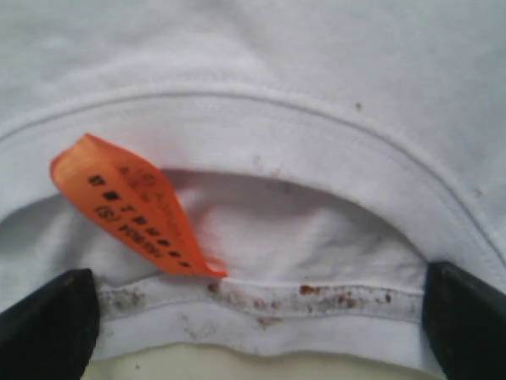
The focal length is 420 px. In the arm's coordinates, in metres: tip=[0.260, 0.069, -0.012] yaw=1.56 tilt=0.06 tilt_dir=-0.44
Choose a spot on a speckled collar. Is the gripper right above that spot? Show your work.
Speckled collar: pixel (266, 297)
Where the gripper would land: (261, 296)
Error right in the picture ≈ 0.001 m
Error up in the picture ≈ 0.000 m
Picture right, in the arm's axes = (cos(yaw), sin(yaw)) = (cos(1.56), sin(1.56)) = (0.011, 1.000)
Picture up, in the arm's axes = (-sin(yaw), cos(yaw)) = (-1.000, 0.011)
Move = error right × picture right + error up × picture up = 0.001 × (0.011, 1.000) + 0.000 × (-1.000, 0.011) = (0.000, 0.001) m
Target = tip + move = (0.260, 0.069) + (0.000, 0.001) = (0.260, 0.070) m
Length of the move = √(0.000² + 0.001²) = 0.001 m
Lined up (within 0.02 m)? 0.001 < 0.02, so yes
